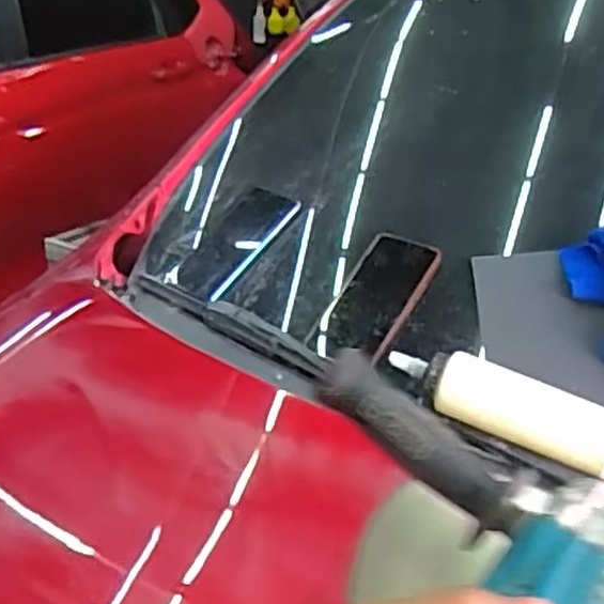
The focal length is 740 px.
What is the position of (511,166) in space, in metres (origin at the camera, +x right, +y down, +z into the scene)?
(0.240, -0.155, 0.849)

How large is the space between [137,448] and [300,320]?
0.758 ft

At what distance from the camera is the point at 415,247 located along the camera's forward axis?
2.533 feet

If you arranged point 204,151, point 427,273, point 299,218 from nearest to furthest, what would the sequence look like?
point 427,273 → point 299,218 → point 204,151

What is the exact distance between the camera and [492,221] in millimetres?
857

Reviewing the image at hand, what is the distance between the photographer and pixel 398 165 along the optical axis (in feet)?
2.986

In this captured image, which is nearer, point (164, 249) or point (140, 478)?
point (140, 478)

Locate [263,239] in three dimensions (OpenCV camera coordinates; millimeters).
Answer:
(-42, -68, 841)

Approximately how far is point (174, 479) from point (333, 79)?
2.207 ft

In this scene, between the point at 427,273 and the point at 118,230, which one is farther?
the point at 118,230

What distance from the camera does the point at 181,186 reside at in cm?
96.6

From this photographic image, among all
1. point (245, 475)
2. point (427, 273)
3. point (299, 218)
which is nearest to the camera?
point (245, 475)

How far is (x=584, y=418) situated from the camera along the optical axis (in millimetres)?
567

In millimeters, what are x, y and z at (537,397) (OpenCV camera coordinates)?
(189, 76, 582)

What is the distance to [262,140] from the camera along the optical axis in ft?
3.265

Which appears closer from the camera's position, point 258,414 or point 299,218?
point 258,414

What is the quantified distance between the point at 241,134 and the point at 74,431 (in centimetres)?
52.2

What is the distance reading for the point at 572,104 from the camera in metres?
1.004

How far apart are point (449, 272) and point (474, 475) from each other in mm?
408

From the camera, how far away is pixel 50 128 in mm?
2762

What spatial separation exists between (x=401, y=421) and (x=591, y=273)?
1.342ft

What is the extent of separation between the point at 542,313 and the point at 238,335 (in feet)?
0.985

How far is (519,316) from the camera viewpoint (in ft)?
2.309
